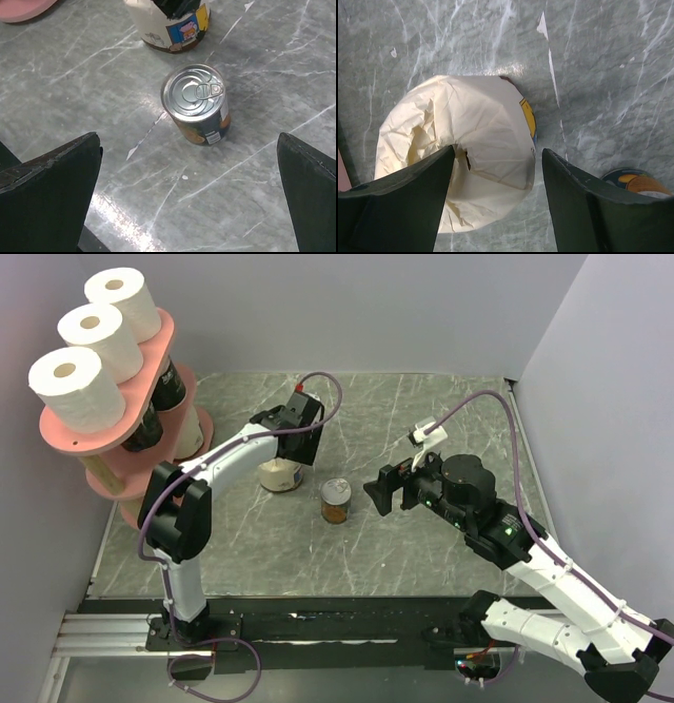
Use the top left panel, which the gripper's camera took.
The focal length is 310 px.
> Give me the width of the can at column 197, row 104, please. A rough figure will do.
~7 centimeters.
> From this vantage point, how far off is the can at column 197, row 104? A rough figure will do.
~35 centimeters.
